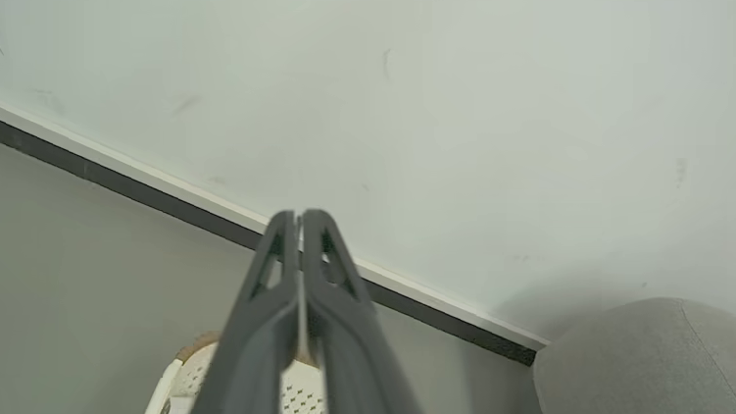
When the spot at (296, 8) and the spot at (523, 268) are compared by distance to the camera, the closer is the spot at (296, 8).
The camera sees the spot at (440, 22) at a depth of 22.2 in.
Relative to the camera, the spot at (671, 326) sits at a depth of 25.4 in.
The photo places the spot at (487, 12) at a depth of 22.1 in.
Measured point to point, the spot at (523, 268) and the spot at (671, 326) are 8.4 in apart.
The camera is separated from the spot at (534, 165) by 27.2 in.
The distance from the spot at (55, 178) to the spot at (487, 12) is 24.6 in.
